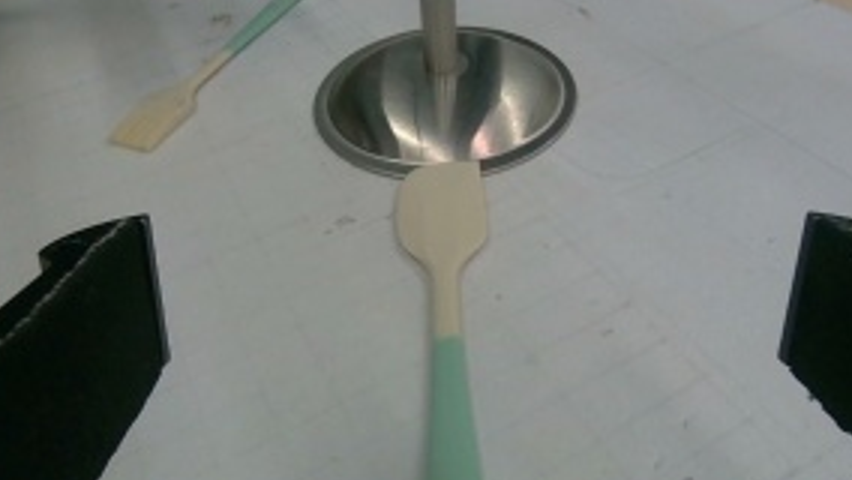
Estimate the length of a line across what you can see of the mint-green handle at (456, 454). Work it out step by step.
Real size ≈ 1.6 cm
Opposite edges: (430, 454), (478, 454)
Apparent size = 478 - 430 = 48 px
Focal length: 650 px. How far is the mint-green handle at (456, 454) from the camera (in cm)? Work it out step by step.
Distance = focal length * real size / apparent size = 650 * 1.6 / 48 = 21.7 cm
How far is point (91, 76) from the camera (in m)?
0.427
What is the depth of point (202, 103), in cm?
39.1
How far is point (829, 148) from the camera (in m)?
0.308
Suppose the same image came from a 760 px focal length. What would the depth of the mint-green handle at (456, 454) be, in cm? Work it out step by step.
Distance = focal length * real size / apparent size = 760 * 1.6 / 48 = 25.3 cm
